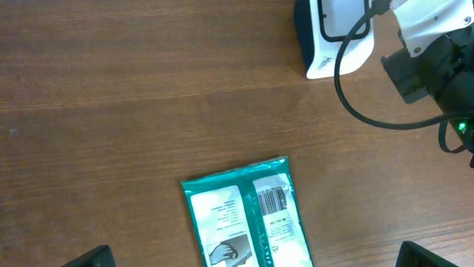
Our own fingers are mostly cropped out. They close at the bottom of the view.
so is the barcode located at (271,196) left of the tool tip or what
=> no
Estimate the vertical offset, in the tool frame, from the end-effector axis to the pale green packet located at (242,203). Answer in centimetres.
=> down 14cm
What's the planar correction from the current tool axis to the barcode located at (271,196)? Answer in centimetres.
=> right 2cm and down 14cm
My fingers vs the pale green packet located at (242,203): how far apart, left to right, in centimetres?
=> left 2cm
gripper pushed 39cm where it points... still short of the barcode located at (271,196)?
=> no
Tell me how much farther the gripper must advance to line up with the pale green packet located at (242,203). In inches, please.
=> 9in
